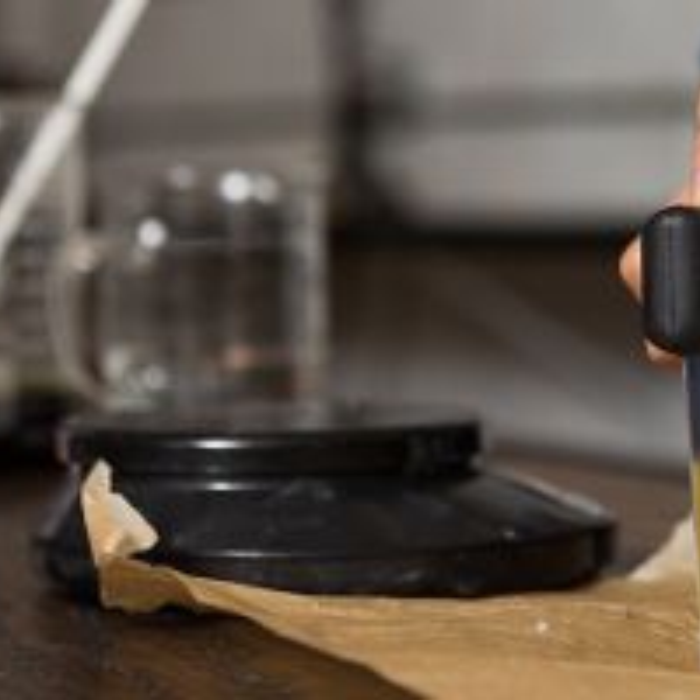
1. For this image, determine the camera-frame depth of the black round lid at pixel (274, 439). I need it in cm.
122 cm
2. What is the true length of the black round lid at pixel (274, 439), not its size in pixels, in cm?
14 cm
